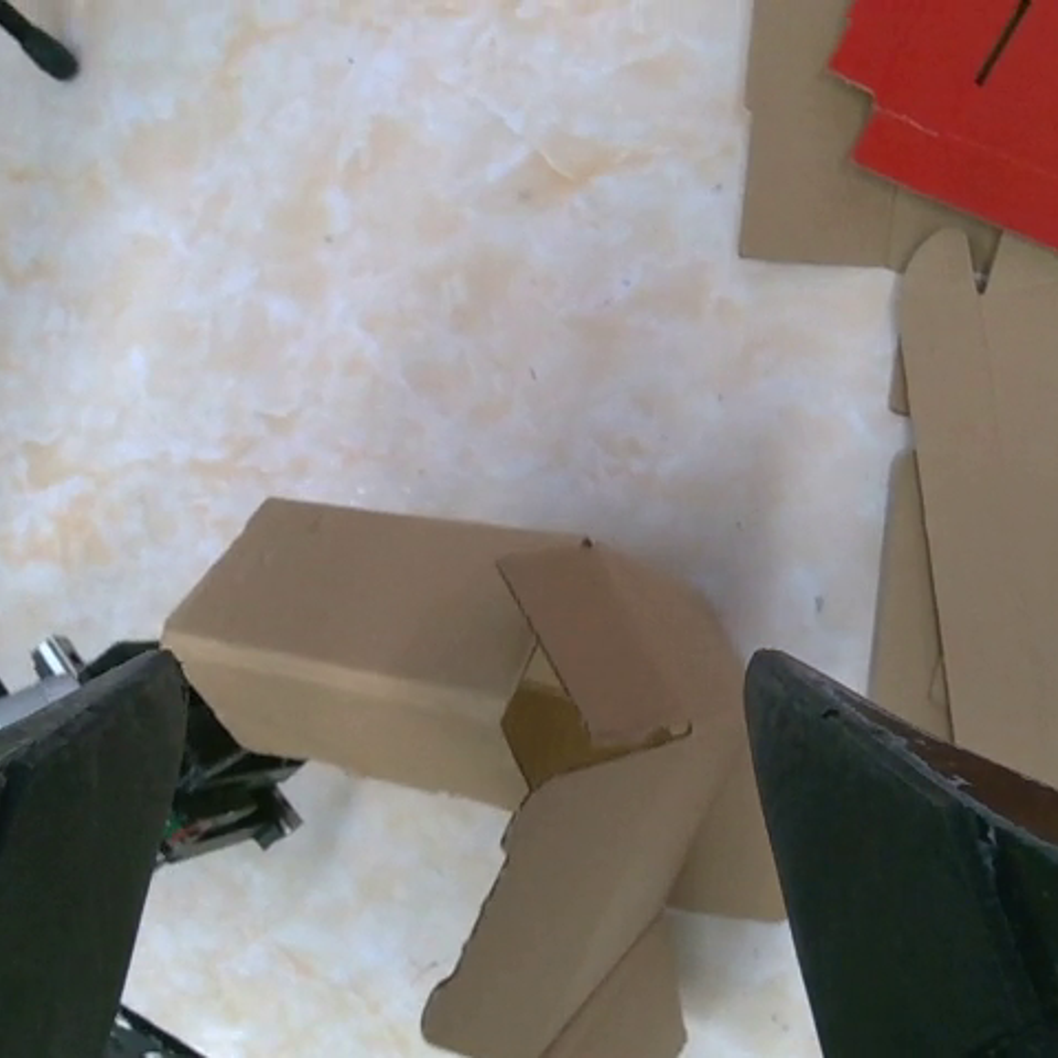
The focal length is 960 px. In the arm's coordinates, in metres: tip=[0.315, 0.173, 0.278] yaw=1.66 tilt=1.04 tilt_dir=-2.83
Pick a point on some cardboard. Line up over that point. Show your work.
Cardboard: pixel (466, 660)
Going straight down, the gripper lands at: (546, 665)
Error right in the picture ≈ -0.019 m
Error up in the picture ≈ 0.002 m
Picture right, in the arm's axes = (cos(yaw), sin(yaw)) = (cos(1.66), sin(1.66)) = (-0.089, 0.996)
Picture up, in the arm's axes = (-sin(yaw), cos(yaw)) = (-0.996, -0.089)
Move = error right * picture right + error up * picture up = -0.019 * (-0.089, 0.996) + 0.002 * (-0.996, -0.089) = (0.000, -0.019) m
New position = tip + move = (0.315, 0.173) + (0.000, -0.019) = (0.315, 0.154) m
Distance to move = sqrt(0.000^2 + (-0.019)^2) = 0.019 m
Lined up already (within 0.02 m)? 0.019 < 0.02, so yes
